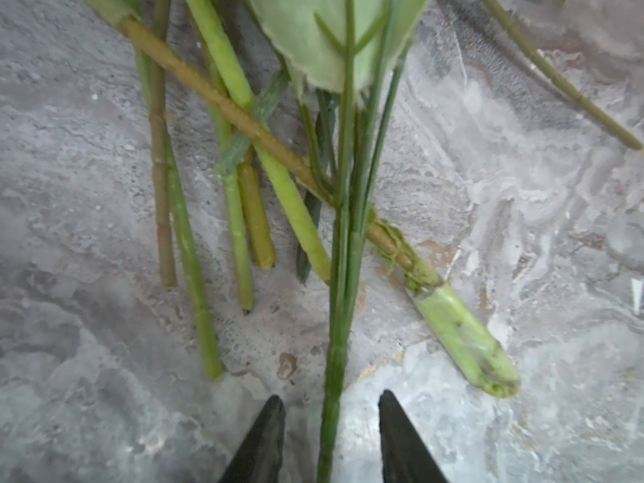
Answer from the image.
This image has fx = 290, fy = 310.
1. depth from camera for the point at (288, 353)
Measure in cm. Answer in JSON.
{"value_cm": 10.5}
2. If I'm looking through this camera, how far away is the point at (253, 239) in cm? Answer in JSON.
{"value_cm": 10.2}
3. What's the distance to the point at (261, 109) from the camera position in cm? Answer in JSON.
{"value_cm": 8.6}
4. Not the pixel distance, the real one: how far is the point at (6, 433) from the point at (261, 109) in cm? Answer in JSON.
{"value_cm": 11.5}
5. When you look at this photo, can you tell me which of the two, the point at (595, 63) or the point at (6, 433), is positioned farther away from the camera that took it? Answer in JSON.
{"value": "point at (595, 63)"}
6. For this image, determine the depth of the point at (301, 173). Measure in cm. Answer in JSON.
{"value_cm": 8.6}
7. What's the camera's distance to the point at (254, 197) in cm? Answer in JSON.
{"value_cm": 10.1}
